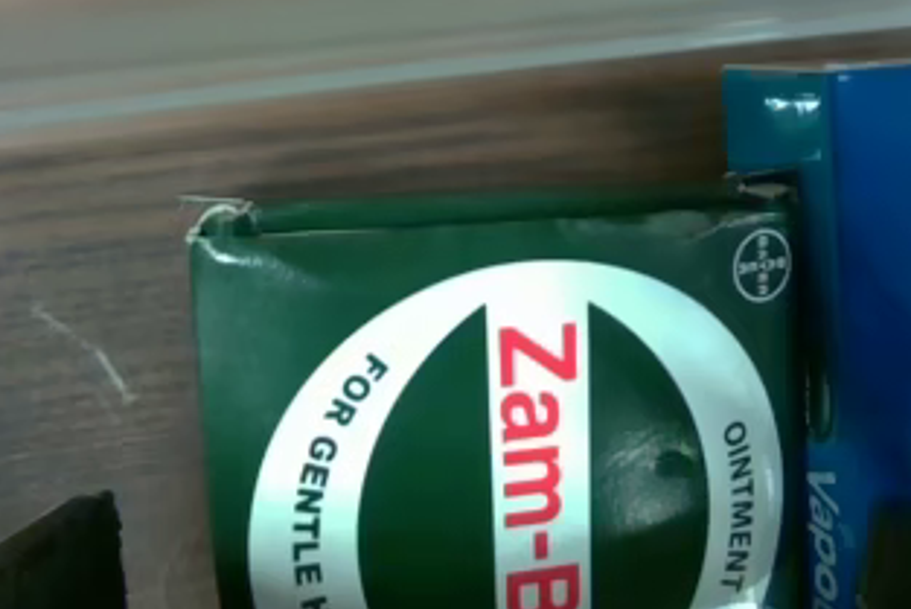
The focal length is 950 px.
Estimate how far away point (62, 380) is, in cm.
11.5
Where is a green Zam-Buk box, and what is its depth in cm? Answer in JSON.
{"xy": [499, 403], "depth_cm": 9.2}
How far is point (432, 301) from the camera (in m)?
0.089
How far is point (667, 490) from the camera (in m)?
0.097
